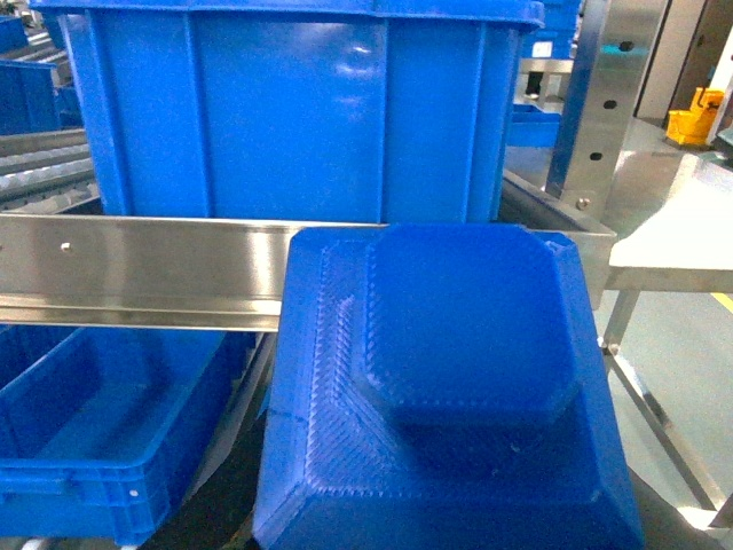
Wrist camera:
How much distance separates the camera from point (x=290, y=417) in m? 0.064
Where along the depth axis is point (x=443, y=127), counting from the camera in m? 0.336
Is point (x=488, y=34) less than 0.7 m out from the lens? Yes
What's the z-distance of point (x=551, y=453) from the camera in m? 0.061
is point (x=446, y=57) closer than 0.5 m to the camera Yes
